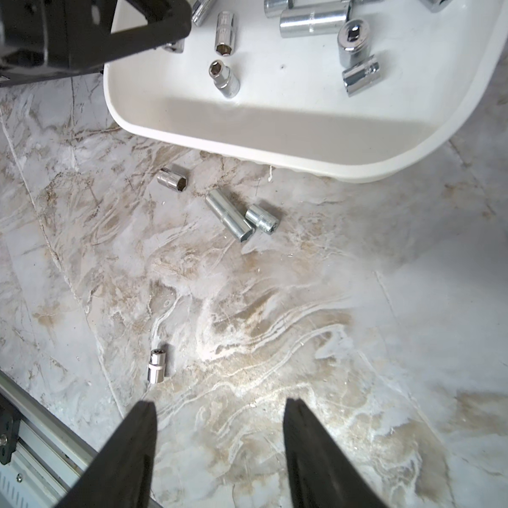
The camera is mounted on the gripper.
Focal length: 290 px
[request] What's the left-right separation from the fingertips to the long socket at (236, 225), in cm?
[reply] 1.1 centimetres to the right
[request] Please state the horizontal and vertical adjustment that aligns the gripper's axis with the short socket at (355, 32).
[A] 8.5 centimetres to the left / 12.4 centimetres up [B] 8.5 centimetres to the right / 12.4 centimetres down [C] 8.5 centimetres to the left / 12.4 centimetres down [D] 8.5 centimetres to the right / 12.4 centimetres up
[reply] D
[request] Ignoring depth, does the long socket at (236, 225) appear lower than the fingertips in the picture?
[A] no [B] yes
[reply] A
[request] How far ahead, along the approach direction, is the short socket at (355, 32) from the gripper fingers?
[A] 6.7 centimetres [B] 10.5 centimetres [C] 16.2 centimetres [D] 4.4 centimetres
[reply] C
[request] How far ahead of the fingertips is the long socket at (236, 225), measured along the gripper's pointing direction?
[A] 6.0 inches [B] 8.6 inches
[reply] A
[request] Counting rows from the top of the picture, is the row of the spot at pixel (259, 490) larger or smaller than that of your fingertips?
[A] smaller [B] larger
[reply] B
